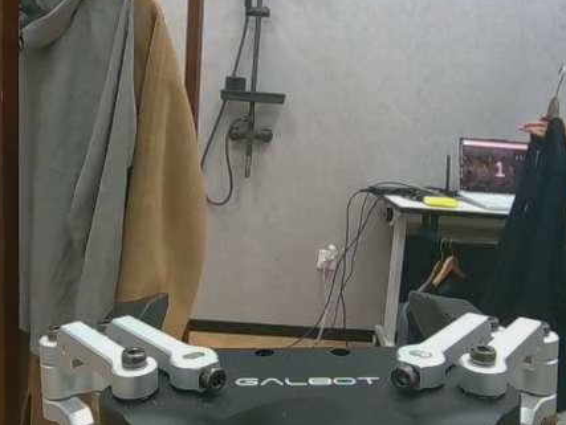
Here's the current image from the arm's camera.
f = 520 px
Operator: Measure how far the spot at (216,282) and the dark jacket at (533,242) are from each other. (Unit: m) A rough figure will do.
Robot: 1.44
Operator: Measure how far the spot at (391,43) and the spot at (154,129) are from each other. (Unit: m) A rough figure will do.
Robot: 1.77
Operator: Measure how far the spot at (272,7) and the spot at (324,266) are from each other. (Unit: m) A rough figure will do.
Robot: 1.21
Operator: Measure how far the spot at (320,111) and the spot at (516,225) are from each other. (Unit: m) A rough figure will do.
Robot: 1.12
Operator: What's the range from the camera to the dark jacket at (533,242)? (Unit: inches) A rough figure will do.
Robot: 58
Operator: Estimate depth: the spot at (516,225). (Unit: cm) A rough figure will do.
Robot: 148
